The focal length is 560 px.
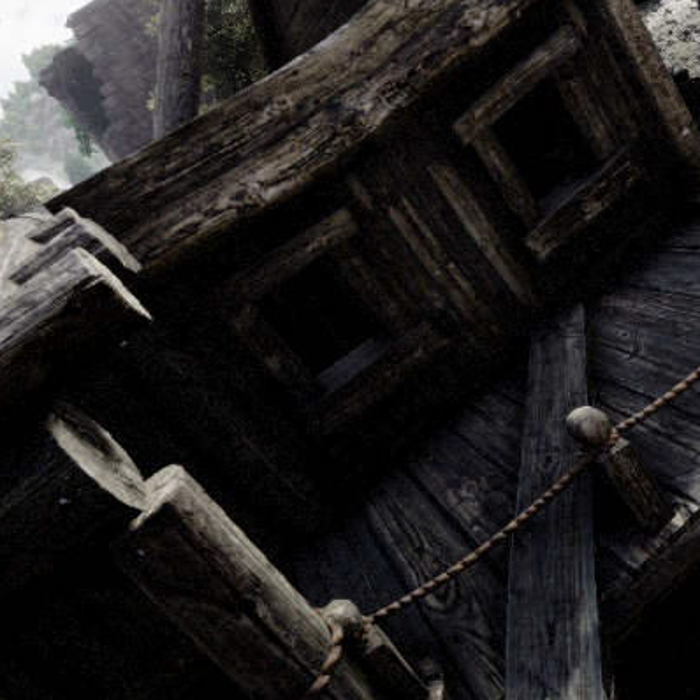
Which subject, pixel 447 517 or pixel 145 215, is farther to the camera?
pixel 145 215

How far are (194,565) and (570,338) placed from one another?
3.41 metres

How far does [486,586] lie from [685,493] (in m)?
1.24

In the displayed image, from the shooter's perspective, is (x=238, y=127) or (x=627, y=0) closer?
(x=238, y=127)

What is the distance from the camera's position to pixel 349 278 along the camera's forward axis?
14.9 ft

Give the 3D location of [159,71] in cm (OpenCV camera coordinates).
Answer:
(-199, -295, 639)

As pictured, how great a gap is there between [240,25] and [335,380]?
15.7 metres

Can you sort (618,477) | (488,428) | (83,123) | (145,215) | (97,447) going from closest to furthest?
(97,447) → (618,477) → (145,215) → (488,428) → (83,123)

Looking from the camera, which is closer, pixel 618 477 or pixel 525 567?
pixel 618 477

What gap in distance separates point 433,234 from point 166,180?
6.72 feet

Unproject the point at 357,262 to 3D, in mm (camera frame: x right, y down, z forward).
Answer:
(81, -680, 4513)

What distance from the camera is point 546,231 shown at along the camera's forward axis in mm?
4756

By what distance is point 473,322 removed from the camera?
4859 mm

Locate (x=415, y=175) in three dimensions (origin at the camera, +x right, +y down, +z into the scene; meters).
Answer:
(0.55, -1.39, 4.55)

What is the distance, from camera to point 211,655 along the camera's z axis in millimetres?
2414

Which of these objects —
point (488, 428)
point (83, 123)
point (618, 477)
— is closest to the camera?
point (618, 477)

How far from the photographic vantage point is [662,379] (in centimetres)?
368

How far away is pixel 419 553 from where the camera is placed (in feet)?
12.3

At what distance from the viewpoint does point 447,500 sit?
4025 millimetres

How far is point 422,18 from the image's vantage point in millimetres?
4353

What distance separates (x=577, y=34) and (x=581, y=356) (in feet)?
8.95

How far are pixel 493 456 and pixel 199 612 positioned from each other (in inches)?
98.2

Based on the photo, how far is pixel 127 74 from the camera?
24444 mm
